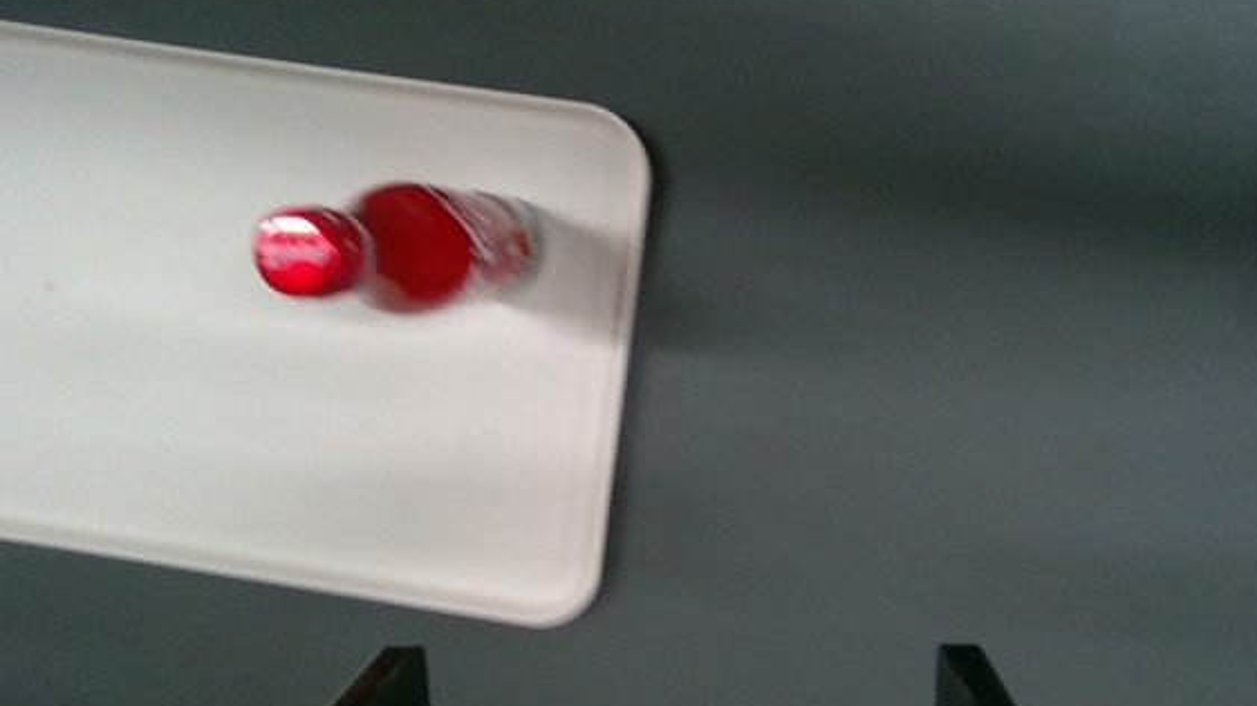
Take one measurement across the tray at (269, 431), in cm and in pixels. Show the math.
Actual size ≈ 27.2 cm
Opposite edges: (262, 579), (333, 71)
Apparent size = √((333 - 262)² + (579 - 71)²) = 513 px
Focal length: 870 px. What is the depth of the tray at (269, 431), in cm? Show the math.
Distance from the camera = focal length · actual size / apparent size = 870 · 27.2 / 513 = 46.1 cm
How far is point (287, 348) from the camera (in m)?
0.449
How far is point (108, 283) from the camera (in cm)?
44.8
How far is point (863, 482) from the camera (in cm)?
44.8
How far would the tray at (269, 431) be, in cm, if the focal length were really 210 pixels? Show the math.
Distance from the camera = focal length · actual size / apparent size = 210 · 27.2 / 513 = 11.1 cm
